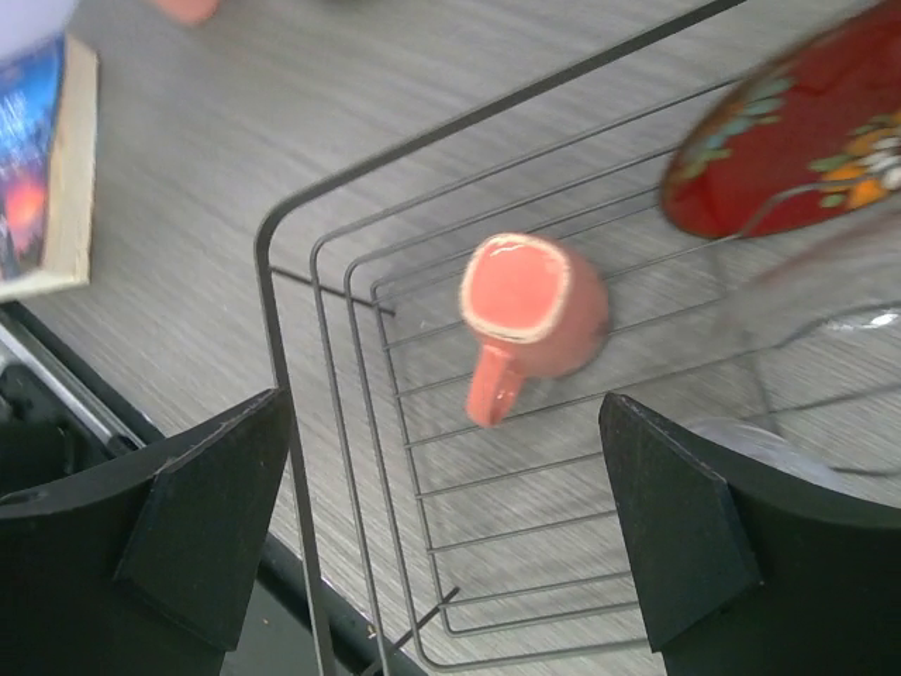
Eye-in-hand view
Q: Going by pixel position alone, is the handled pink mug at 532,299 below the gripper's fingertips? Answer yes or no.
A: no
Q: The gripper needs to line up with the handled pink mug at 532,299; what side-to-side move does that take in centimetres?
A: right by 3.4 centimetres
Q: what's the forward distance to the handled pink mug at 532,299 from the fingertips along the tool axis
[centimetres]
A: 7.0 centimetres
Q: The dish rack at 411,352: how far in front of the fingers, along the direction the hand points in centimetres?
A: 13.6 centimetres
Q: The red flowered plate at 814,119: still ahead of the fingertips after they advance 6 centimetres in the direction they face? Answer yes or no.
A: yes
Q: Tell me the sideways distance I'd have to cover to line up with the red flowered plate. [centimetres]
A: right by 14.7 centimetres
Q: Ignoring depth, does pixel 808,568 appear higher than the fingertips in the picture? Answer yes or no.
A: no
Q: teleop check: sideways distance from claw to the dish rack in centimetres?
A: left by 2.4 centimetres
